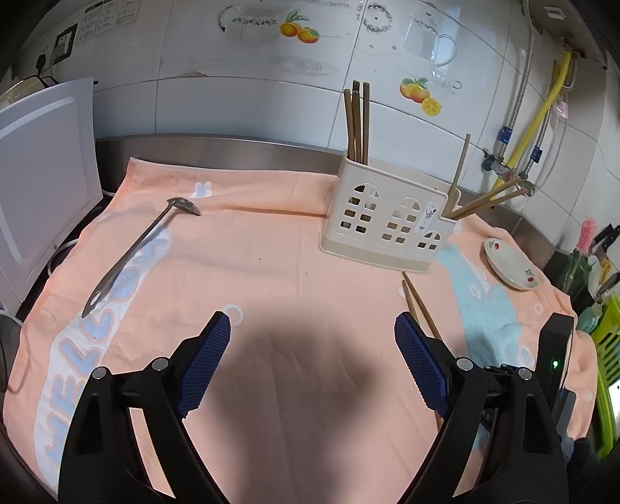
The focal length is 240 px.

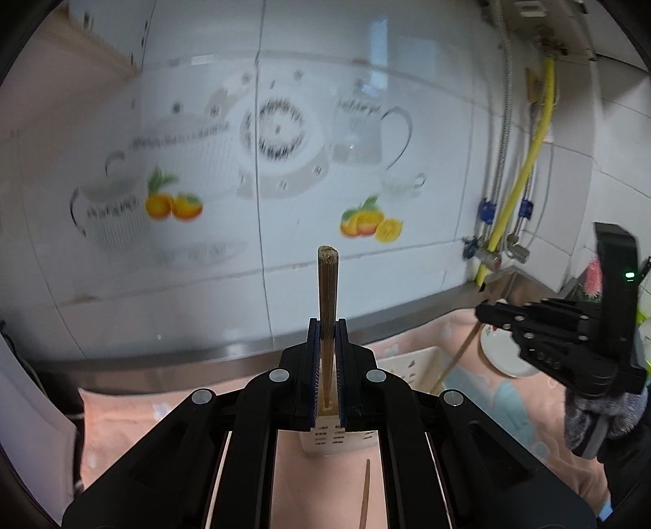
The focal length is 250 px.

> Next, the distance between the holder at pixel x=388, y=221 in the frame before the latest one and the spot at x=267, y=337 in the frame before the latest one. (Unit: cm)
21.5
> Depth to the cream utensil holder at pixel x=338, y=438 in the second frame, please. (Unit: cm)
25.0
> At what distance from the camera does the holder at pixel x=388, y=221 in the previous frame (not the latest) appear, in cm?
31.4
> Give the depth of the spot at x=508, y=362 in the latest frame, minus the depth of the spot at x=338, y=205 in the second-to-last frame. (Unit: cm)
9.4
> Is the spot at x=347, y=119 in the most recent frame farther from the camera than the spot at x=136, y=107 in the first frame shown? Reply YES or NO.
NO
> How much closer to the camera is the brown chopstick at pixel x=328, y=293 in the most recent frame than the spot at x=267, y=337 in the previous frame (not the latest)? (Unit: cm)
13.0
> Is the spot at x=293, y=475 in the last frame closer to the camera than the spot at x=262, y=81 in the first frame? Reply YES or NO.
YES
